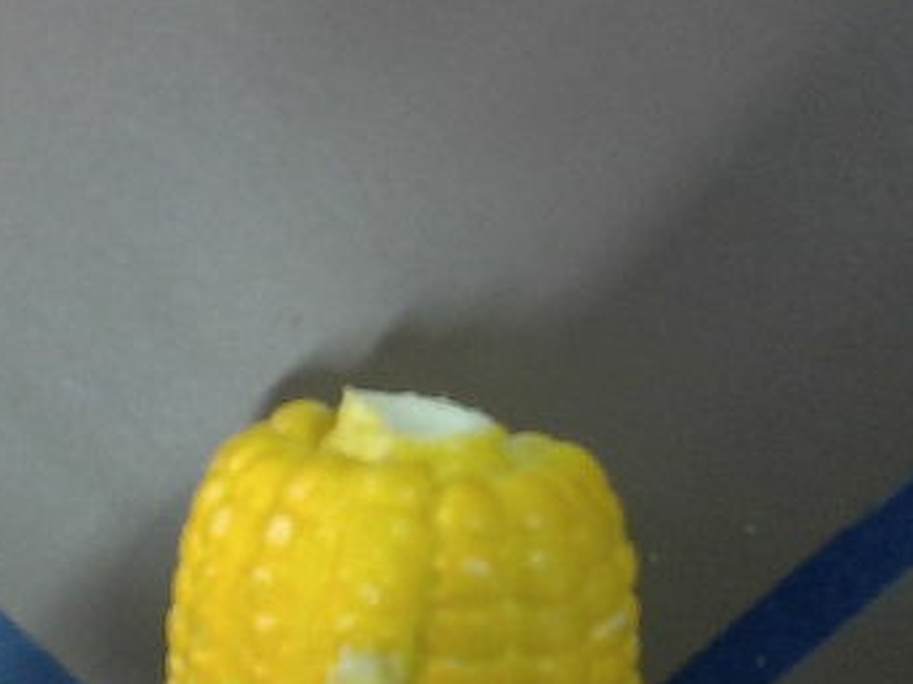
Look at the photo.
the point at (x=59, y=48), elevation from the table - 0.0 cm
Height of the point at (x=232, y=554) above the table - 3.8 cm
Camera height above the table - 15.6 cm
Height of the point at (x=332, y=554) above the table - 4.4 cm
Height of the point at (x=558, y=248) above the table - 0.0 cm
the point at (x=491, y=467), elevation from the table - 3.7 cm
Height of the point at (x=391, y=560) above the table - 4.6 cm
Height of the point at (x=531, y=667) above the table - 4.5 cm
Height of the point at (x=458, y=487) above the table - 4.1 cm
